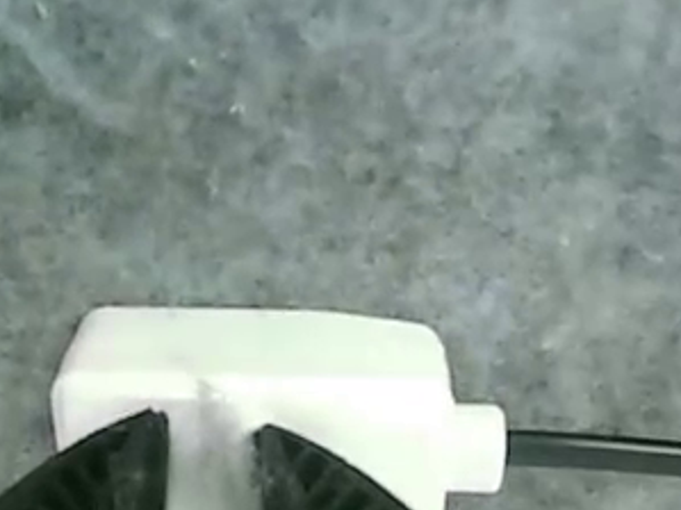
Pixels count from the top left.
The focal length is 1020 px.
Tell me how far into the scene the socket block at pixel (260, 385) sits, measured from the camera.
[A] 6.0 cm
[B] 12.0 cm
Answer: B
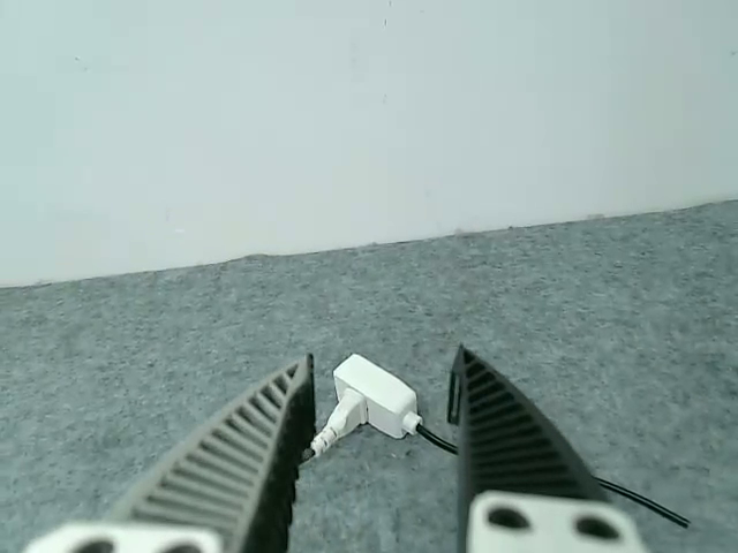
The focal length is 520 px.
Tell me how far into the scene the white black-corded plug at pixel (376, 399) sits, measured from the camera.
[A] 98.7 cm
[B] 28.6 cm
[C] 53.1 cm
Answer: B
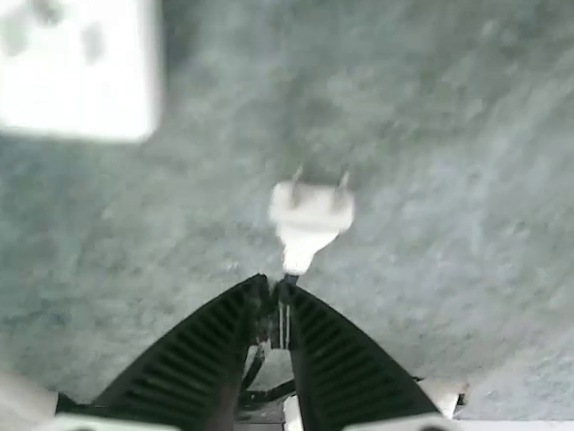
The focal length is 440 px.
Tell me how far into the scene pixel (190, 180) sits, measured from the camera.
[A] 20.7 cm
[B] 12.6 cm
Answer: B
